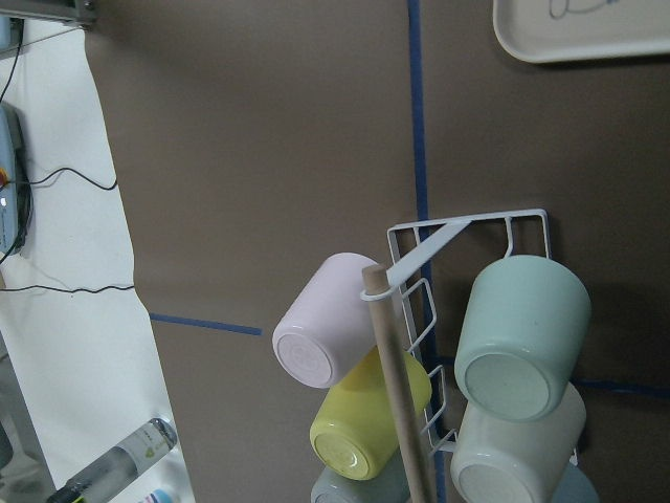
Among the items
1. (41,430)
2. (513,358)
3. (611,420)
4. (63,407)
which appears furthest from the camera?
(41,430)

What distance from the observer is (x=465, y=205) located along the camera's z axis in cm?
40.6

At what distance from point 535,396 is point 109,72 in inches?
21.71

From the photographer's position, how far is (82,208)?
2.723 feet

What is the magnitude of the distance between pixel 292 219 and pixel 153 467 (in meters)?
0.69

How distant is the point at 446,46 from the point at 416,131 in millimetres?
68

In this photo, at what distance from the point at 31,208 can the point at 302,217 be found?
0.68 metres

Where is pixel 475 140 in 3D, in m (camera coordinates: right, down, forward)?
(0.111, -0.090, 0.386)

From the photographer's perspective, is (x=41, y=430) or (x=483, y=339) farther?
(x=41, y=430)

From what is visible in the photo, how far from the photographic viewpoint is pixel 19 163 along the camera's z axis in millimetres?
872

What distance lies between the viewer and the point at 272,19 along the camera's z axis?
0.44 m

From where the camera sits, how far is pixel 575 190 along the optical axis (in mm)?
362

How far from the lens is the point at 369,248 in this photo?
1.519 feet

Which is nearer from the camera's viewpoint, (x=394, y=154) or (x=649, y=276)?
(x=649, y=276)

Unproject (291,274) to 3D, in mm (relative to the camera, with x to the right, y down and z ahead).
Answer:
(-47, 21, 518)

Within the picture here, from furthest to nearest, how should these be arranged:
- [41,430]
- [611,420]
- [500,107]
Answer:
[41,430], [611,420], [500,107]

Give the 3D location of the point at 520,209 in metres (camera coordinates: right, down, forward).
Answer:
(0.146, -0.036, 0.385)

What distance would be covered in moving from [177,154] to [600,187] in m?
0.42

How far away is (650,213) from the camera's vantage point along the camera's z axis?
13.49 inches

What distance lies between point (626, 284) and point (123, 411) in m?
0.92

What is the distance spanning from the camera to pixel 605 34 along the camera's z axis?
12.74 inches

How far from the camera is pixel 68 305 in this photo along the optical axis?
0.94m

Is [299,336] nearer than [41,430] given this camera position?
Yes
